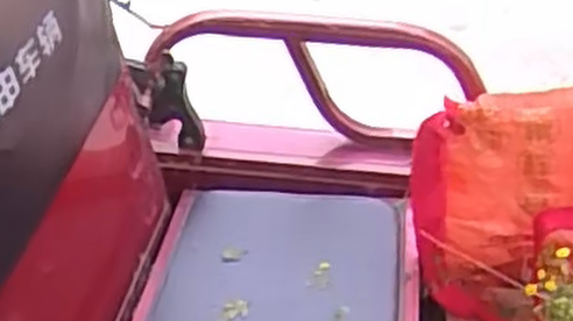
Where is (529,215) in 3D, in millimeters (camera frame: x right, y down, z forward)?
(279, 64, 1031)

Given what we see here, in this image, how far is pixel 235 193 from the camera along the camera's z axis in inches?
46.06

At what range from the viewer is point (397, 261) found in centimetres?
103.5

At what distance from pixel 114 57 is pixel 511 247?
540 mm

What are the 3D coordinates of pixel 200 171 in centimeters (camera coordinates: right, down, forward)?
(-11.6, 1.5, 120.4)

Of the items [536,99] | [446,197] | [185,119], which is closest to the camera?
[536,99]

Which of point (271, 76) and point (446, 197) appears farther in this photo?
point (271, 76)

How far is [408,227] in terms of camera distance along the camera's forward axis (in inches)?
43.96

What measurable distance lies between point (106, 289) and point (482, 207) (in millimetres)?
458

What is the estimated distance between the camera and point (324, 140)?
1243 millimetres

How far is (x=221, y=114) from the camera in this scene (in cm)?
127.0

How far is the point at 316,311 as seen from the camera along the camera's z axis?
0.959 m

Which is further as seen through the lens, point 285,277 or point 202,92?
point 202,92

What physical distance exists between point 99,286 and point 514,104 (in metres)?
0.526

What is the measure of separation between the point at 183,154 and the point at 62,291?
9.98 inches

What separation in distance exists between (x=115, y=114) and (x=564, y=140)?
51.2cm

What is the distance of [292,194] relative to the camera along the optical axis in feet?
3.798

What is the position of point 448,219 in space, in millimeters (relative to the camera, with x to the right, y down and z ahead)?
(194, 71, 1072)

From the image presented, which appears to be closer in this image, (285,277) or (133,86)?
(285,277)

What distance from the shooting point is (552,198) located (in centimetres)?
100.9

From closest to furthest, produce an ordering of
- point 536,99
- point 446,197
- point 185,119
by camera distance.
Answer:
point 536,99 → point 446,197 → point 185,119

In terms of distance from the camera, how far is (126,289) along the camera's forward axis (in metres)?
1.064

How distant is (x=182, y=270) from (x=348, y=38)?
14.17 inches
